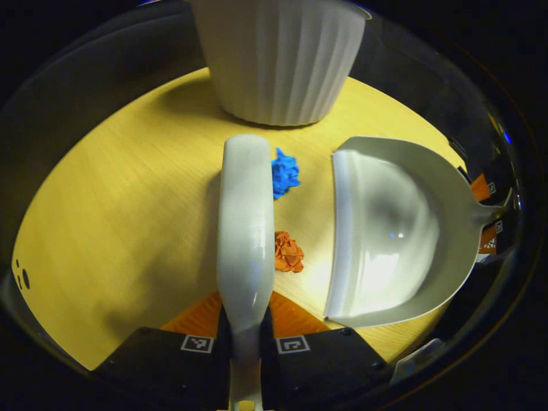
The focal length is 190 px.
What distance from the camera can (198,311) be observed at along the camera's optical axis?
0.09 meters

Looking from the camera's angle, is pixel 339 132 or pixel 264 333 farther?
pixel 339 132

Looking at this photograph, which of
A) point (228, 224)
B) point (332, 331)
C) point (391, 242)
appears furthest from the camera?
point (391, 242)

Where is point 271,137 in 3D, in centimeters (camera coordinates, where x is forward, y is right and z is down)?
(20.7, -0.1, -9.3)

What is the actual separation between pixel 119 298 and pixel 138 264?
5.6cm

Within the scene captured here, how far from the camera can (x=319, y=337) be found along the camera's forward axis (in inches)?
2.54

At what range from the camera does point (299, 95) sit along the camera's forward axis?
16.6cm

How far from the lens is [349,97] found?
0.27 metres

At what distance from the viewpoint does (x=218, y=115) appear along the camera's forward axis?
216 millimetres

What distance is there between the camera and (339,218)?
177 mm

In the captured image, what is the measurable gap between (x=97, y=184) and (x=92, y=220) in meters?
0.06

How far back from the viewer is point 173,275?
0.444ft

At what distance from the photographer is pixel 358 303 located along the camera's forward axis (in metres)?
0.14

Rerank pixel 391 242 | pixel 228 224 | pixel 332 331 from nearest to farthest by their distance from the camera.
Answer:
pixel 332 331 < pixel 228 224 < pixel 391 242

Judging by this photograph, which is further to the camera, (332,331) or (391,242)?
(391,242)

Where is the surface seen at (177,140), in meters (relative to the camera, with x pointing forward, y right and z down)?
(0.192, -0.117, -0.095)

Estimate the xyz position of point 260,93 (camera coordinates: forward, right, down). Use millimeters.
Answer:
(164, -9, -138)

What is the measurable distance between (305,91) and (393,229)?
0.648 ft

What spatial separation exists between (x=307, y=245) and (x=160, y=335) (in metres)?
0.14

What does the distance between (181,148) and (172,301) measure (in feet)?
0.63

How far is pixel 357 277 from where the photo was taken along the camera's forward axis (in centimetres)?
15.5

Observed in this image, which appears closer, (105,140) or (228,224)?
(228,224)

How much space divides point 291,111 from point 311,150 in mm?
59
